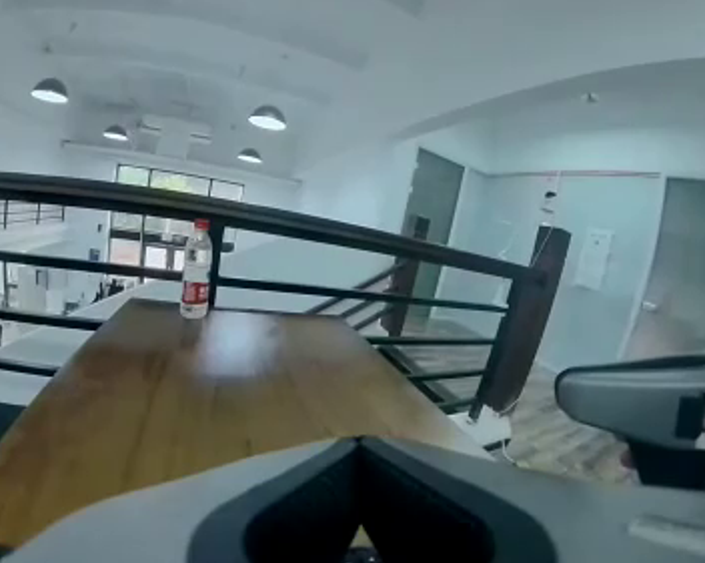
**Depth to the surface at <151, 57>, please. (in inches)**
I'd say 143.6 in.

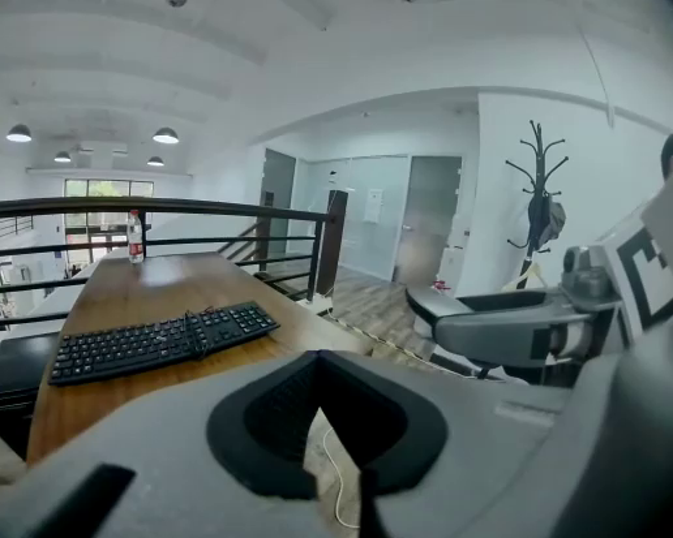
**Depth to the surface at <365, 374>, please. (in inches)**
I'd say 3.3 in.

